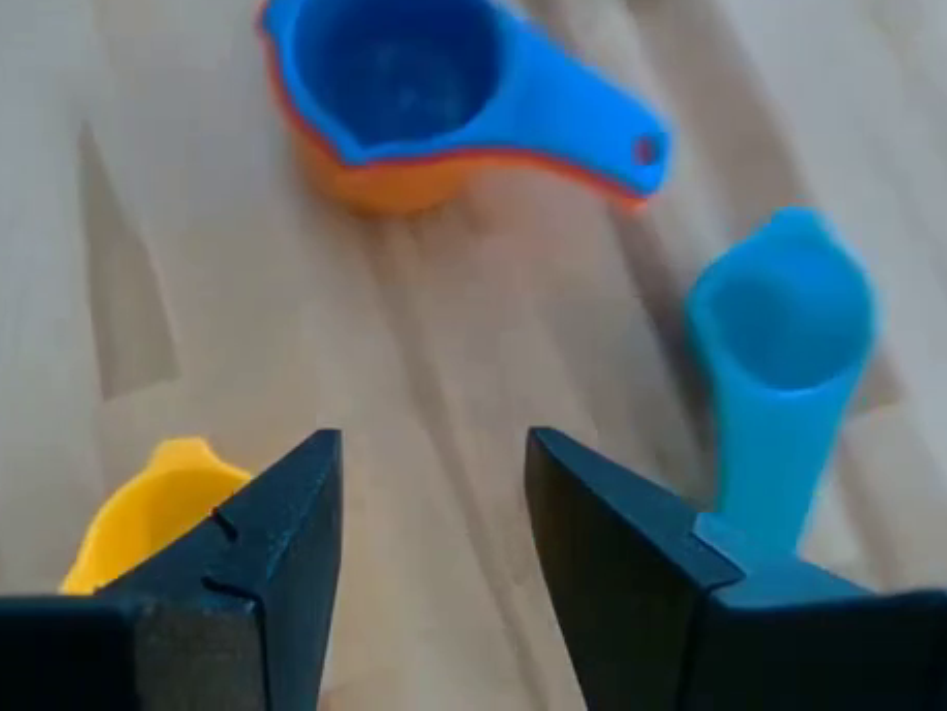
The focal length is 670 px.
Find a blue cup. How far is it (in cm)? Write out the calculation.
Pixel: (782, 306)
Endpoints: (717, 489), (818, 220)
Apparent size = √((818 − 717)² + (489 − 220)²) = 287 px
Real size ≈ 10.3 cm
Depth = focal length × real size ÷ apparent size = 670 × 10.3 ÷ 287 = 24.0 cm
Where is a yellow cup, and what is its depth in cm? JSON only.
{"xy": [185, 482], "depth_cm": 22.1}
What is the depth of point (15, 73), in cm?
28.2
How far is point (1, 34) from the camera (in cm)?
28.6
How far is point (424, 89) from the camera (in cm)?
25.9
